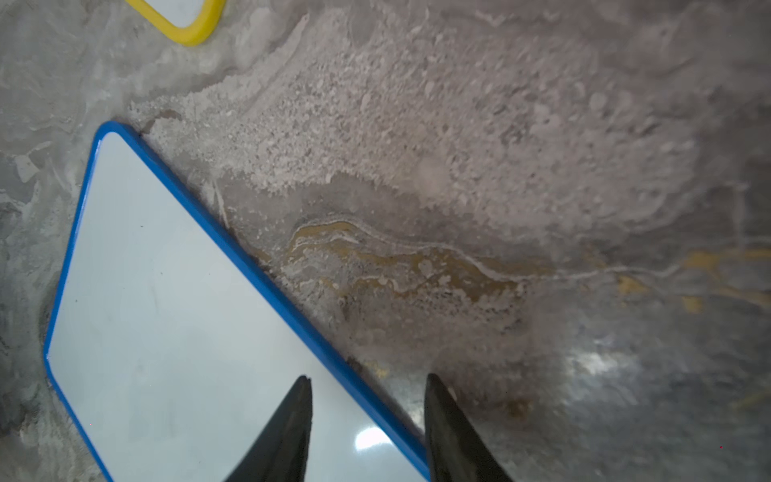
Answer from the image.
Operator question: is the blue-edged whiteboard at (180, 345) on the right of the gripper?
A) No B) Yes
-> A
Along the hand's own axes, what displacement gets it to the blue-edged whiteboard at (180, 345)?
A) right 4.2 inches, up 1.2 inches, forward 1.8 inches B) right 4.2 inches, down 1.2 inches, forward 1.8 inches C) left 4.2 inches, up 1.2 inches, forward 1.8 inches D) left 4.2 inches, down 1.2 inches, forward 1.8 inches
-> D
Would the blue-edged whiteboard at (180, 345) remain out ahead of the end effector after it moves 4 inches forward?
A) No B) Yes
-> A
